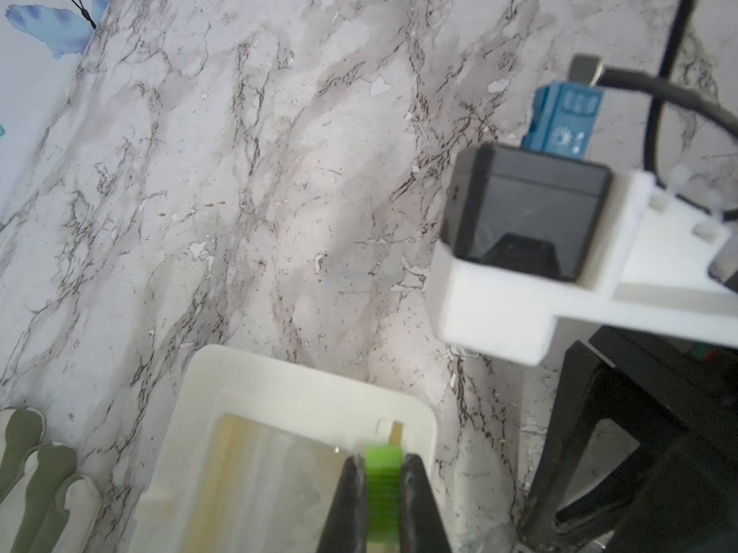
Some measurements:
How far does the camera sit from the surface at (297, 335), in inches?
Roughly 7.9 in.
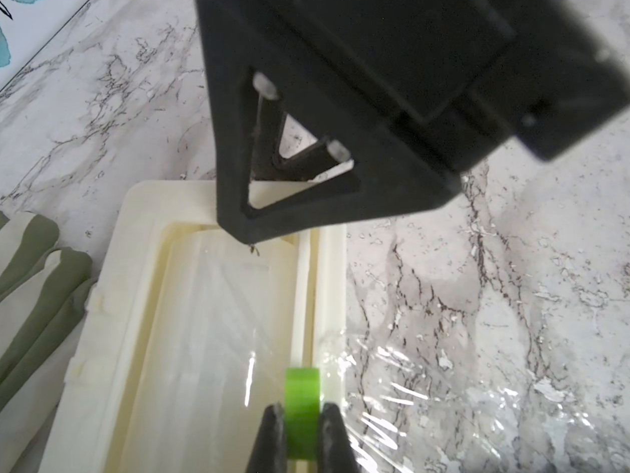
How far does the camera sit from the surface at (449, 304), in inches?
Roughly 7.6 in.
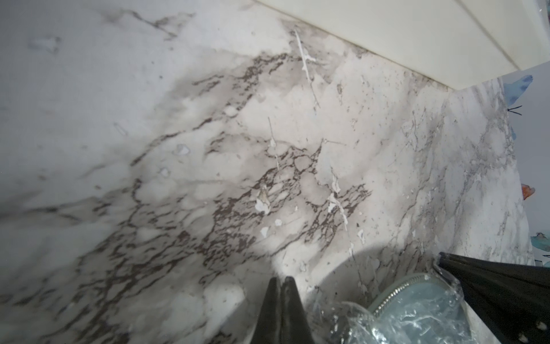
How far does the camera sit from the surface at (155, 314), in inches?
Roughly 2.9 in.
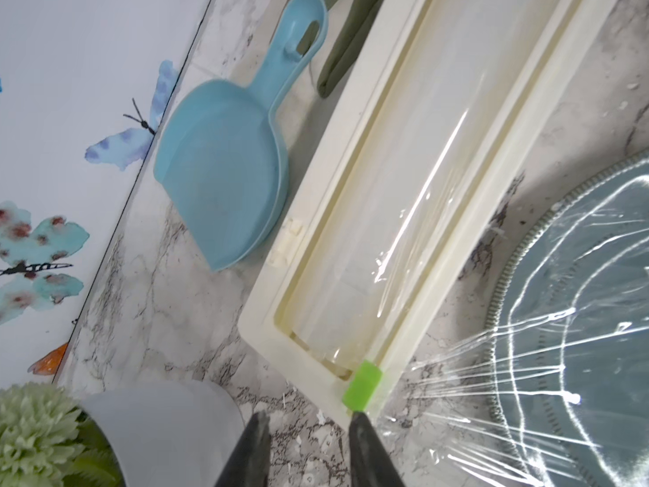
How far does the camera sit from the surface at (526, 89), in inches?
Roughly 5.6 in.
